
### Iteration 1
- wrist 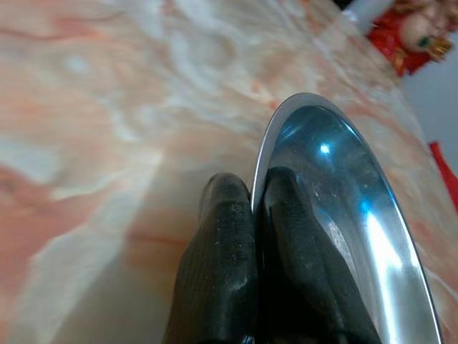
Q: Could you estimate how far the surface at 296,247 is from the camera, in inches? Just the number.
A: 2.4

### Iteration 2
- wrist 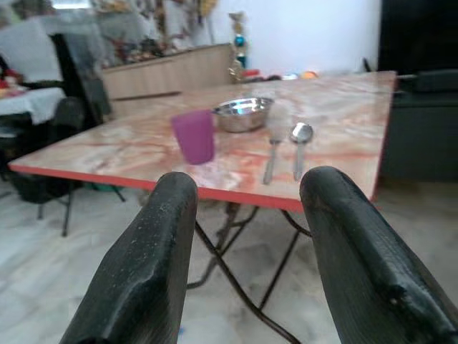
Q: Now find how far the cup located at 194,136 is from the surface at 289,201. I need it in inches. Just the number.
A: 7.8
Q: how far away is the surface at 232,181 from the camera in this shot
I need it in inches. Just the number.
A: 16.4
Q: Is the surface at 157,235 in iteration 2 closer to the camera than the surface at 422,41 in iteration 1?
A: Yep.
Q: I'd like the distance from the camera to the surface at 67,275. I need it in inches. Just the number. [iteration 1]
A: 4.3

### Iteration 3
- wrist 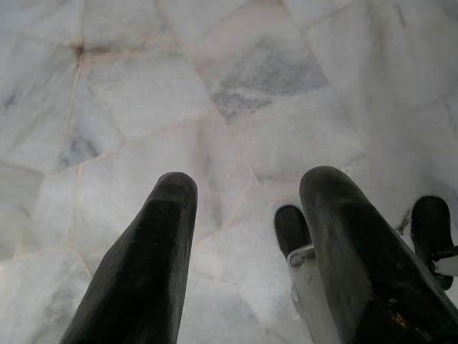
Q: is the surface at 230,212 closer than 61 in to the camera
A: Yep.
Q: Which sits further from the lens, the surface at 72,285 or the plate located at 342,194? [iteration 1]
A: plate located at 342,194
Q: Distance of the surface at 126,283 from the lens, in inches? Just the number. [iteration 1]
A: 4.7
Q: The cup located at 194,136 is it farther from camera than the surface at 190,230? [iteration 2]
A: Yep.
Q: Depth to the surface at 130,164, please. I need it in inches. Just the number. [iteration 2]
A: 21.7
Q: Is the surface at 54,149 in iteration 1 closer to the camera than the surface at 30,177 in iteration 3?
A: Yep.
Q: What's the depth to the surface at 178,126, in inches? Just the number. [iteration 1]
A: 7.3
